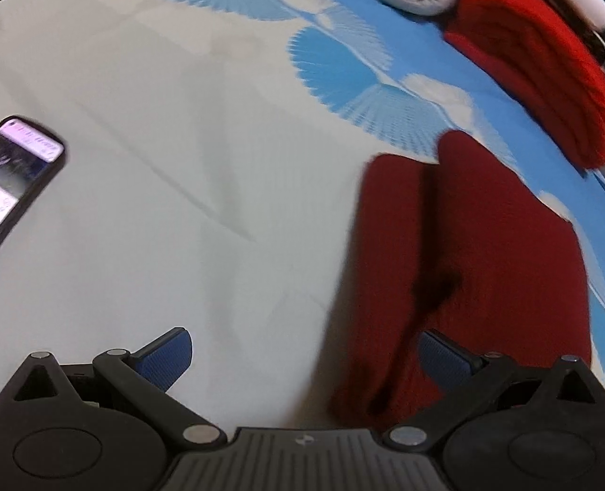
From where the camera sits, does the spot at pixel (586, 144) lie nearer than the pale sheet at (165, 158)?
nope
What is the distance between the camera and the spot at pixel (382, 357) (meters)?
0.210 meters
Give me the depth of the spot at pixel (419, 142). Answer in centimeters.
39.5 centimeters
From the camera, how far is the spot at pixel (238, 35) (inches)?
14.0 inches
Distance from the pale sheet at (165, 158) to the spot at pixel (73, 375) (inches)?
7.9 inches
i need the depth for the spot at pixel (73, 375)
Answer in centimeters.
8.0 centimeters
